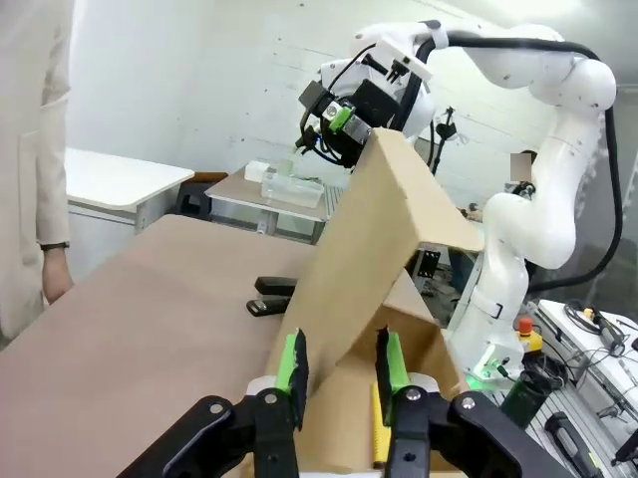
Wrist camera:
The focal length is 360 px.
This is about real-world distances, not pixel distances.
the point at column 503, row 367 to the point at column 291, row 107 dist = 2.68 m.
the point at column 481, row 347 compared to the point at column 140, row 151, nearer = The point at column 481, row 347.
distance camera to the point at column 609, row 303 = 2.36 m.
